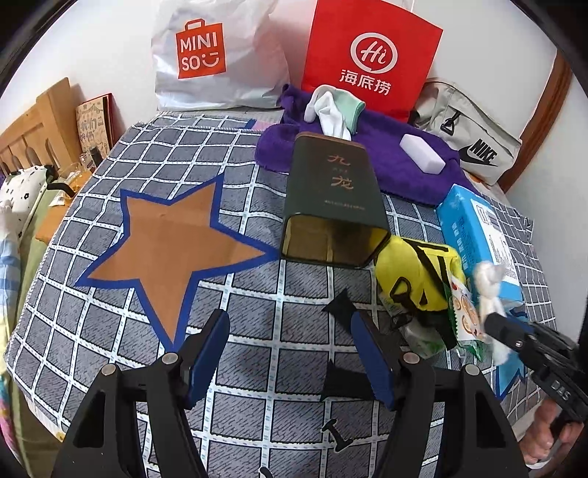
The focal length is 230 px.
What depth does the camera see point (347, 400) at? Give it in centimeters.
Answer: 14.1
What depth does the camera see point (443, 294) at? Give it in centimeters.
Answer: 16.8
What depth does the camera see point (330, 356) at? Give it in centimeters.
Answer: 15.7
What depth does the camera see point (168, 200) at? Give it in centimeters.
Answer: 20.8
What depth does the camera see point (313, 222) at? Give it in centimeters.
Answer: 15.4
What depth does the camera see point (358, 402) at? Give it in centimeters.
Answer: 14.2
